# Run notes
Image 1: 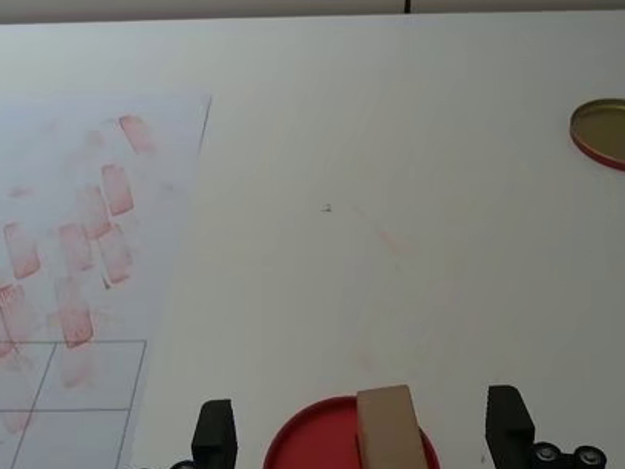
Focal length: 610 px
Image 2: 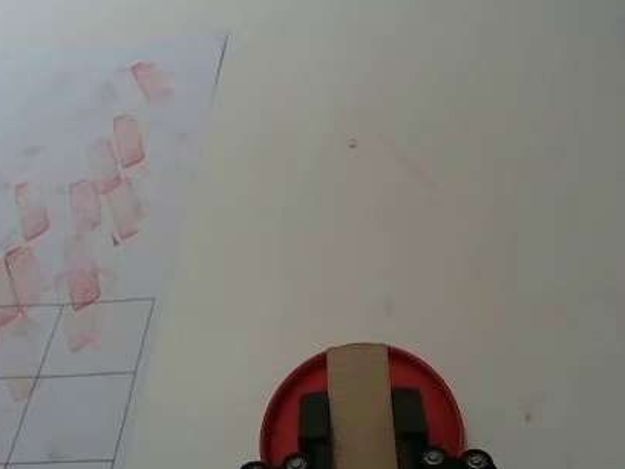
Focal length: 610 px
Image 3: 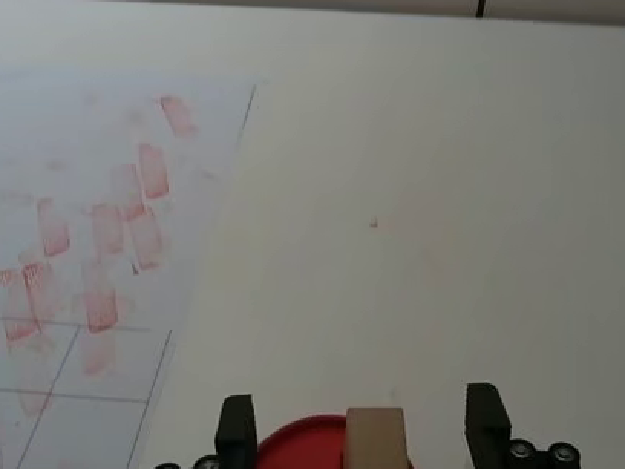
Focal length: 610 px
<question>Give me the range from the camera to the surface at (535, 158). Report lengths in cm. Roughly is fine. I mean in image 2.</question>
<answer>about 26 cm</answer>
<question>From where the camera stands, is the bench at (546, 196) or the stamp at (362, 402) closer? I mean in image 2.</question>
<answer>the stamp</answer>
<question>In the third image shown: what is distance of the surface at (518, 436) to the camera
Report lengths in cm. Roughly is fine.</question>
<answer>about 22 cm</answer>
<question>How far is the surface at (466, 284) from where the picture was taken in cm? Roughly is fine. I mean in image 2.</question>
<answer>about 23 cm</answer>
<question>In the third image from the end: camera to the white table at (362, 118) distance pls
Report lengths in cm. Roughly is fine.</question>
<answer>about 36 cm</answer>
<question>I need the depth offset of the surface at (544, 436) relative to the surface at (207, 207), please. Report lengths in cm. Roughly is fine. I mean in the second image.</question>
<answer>about -9 cm</answer>
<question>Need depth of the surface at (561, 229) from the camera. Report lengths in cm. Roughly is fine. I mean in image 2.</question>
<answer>about 23 cm</answer>
